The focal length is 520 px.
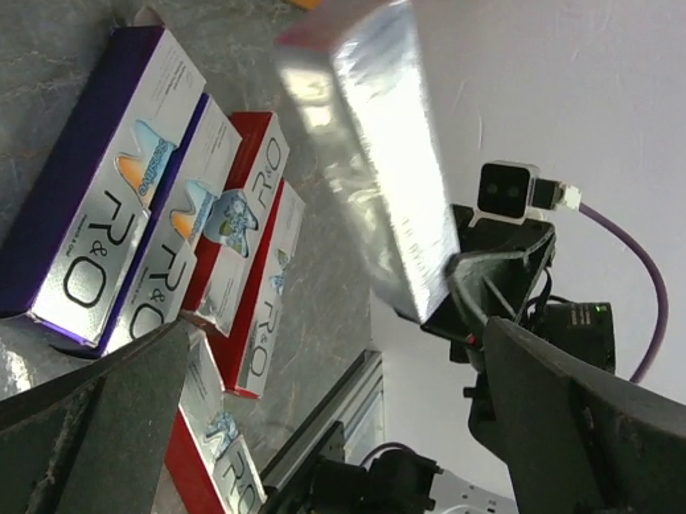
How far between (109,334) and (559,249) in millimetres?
652

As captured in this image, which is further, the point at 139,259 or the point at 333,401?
the point at 333,401

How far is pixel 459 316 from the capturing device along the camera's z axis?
356 millimetres

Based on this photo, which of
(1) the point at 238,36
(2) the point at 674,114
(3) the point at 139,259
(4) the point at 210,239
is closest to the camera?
(3) the point at 139,259

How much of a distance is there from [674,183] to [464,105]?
298mm

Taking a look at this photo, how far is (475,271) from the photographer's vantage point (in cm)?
31.0

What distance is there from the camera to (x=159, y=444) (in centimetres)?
12.4

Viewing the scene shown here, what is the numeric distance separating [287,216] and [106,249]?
209mm

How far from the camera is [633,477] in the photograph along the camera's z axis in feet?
0.239

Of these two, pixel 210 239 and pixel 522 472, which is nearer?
pixel 522 472

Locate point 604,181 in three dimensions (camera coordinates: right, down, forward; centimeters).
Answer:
(36.0, -10.4, 71.2)

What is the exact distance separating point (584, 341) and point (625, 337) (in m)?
0.430

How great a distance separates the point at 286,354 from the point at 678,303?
55.7 cm

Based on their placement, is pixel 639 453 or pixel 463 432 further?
pixel 463 432

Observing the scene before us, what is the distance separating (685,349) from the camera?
0.731 metres

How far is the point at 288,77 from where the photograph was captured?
7.95 inches

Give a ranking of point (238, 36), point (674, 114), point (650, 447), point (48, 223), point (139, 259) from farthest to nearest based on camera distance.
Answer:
point (674, 114)
point (238, 36)
point (139, 259)
point (48, 223)
point (650, 447)

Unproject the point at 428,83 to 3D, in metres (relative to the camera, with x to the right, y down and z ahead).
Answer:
(0.124, -0.250, 0.750)

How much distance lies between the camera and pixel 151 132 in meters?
0.304

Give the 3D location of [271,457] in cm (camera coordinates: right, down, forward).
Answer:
(-7.5, 21.3, 54.2)

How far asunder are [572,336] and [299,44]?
318 mm

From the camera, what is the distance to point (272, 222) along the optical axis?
44.7 centimetres

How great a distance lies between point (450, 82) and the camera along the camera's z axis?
29.18 inches
